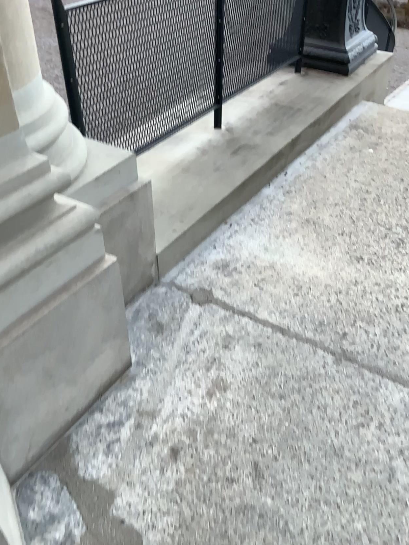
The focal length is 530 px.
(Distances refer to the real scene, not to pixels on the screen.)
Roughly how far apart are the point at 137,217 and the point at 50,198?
590 millimetres

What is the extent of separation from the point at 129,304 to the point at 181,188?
0.76 m

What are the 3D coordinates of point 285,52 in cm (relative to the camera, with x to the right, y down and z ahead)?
(54, -147, 357)

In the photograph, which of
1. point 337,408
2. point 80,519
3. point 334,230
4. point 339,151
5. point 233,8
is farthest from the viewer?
point 339,151

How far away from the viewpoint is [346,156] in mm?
3221

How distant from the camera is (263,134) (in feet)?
10.2

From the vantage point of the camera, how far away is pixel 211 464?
1555 millimetres

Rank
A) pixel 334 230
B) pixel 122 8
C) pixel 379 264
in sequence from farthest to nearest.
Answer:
1. pixel 334 230
2. pixel 379 264
3. pixel 122 8

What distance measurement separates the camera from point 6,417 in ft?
4.43

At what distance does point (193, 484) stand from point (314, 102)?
276 cm

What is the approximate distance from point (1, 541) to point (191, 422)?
0.71 m

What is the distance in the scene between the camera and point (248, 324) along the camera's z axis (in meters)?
2.04

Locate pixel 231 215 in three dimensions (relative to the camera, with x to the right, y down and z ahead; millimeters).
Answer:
(129, -278, 2586)

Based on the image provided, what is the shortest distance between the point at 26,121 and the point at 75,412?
88 centimetres

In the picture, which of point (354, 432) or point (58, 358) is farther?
point (354, 432)

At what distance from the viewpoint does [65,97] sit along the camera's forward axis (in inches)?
77.3

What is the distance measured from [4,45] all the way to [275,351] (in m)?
1.29

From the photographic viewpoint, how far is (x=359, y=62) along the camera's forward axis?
13.4 feet

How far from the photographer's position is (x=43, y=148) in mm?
1529

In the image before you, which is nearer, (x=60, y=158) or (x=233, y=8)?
(x=60, y=158)

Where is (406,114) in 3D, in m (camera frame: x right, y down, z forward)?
(1.42, -1.12, 3.76)

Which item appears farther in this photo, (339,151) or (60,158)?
(339,151)

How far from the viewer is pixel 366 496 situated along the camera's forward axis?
1.47m
